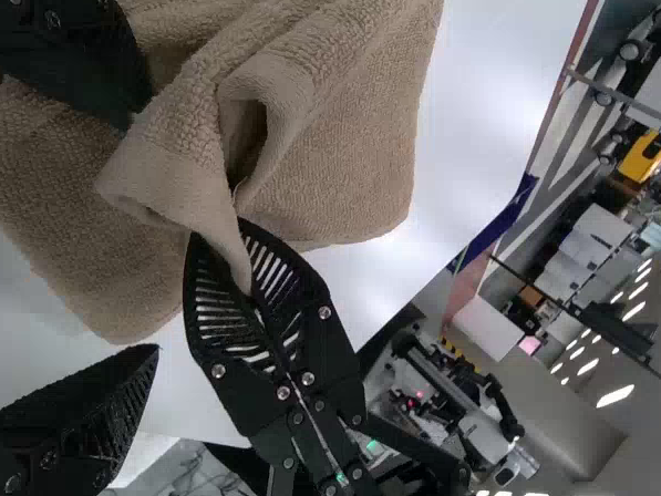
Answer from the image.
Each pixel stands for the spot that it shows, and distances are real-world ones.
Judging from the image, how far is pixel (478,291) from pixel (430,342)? roughly 3.75 m
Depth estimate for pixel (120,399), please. roughly 0.15 m
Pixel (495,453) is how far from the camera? roughly 2.77 m
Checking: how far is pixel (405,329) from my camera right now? roughly 3.16 m
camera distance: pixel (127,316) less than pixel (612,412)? yes
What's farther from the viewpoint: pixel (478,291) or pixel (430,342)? pixel (478,291)
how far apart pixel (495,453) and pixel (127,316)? roughly 3.05 m
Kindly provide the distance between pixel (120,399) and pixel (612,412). roughly 7.58 m
